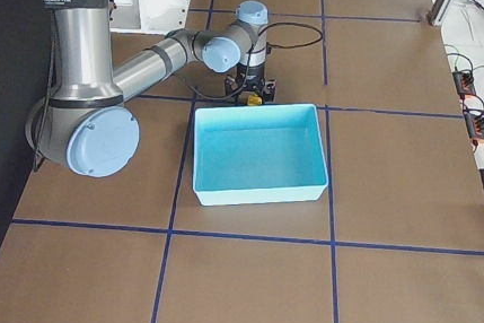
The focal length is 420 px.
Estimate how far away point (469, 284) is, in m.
0.955
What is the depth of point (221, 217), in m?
1.047
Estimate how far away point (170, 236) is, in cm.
101.7
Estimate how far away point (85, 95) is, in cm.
63.2
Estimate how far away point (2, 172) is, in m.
1.149
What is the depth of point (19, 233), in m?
1.022
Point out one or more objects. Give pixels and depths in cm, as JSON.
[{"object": "black power strip", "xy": [475, 121], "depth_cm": 128.5}]
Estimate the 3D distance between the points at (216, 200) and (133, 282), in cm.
26.4
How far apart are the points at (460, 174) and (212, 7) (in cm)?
96.5
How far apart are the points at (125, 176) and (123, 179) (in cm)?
0.8
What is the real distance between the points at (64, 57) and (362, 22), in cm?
109.2
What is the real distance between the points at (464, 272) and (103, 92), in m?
0.890
